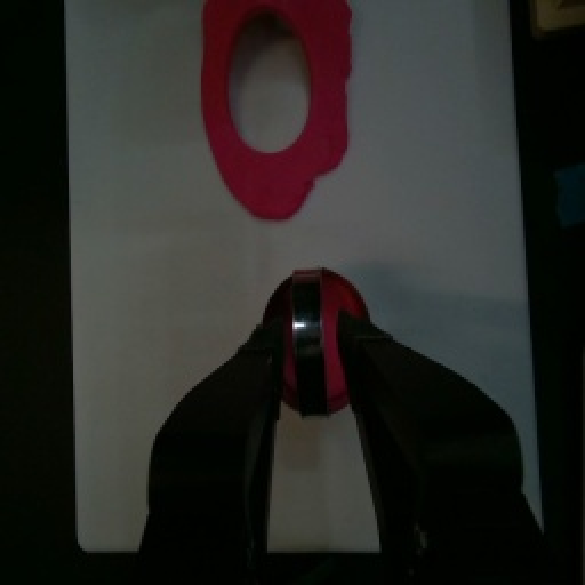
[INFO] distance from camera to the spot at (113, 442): 202 millimetres
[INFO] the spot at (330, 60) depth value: 192 millimetres
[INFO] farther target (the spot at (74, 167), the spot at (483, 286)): The spot at (74, 167)
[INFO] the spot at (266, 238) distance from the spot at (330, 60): 80 millimetres
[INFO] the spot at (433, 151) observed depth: 186 millimetres
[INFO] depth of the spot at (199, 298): 198 millimetres
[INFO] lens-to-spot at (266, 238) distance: 195 millimetres
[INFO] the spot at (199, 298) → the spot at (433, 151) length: 138 millimetres
